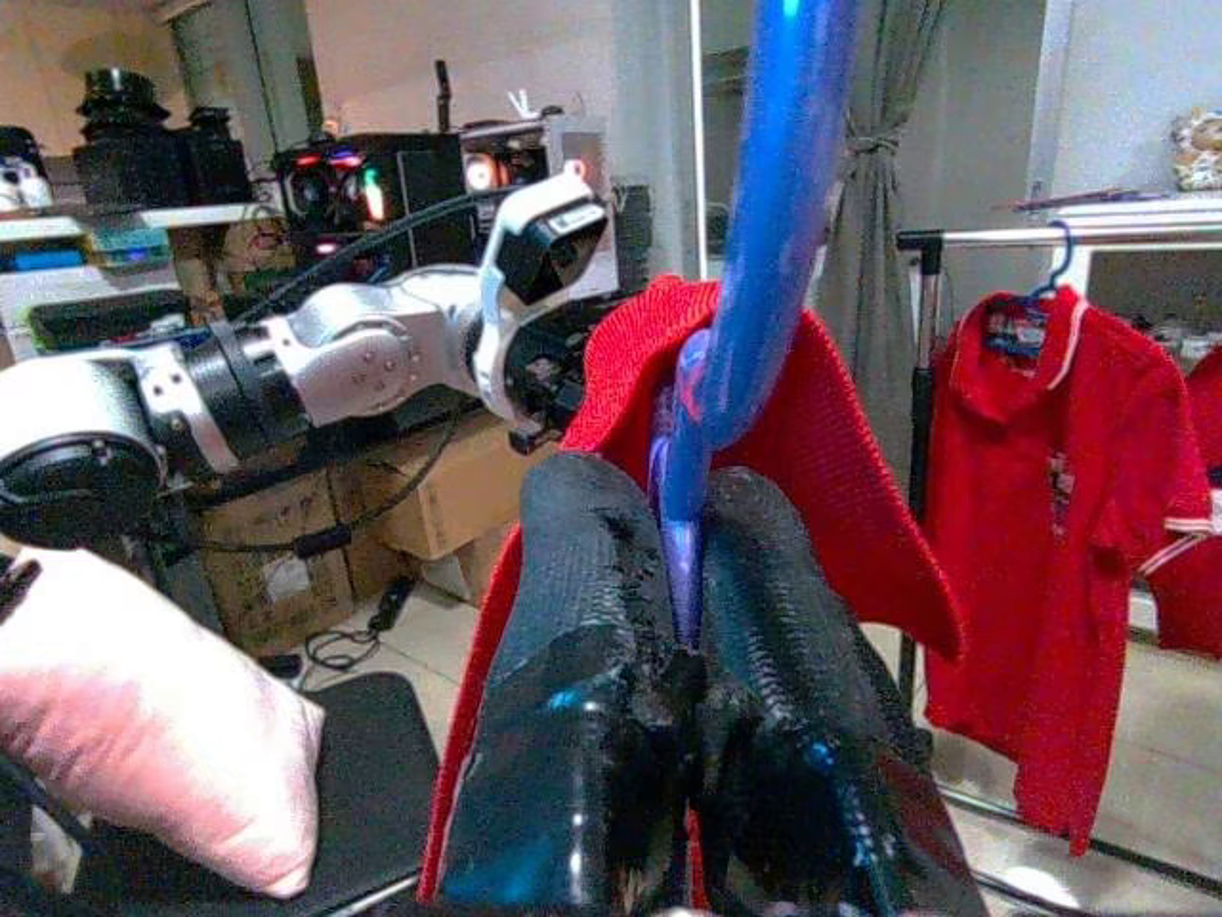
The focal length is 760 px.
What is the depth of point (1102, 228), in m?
0.828
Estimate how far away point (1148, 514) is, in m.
0.760
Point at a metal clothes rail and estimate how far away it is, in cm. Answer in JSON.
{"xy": [1104, 228], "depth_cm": 82.8}
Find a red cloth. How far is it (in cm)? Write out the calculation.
Location: (1066, 469)
Opposite edges: (1064, 833), (1070, 289)
Size in pixels = sqrt((1070 - 1064)^2 + (833 - 289)^2) = 544 px
Actual size ≈ 62.1 cm
Depth = focal length * actual size / size in pixels = 760 * 62.1 / 544 = 86.8 cm
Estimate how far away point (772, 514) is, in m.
0.081
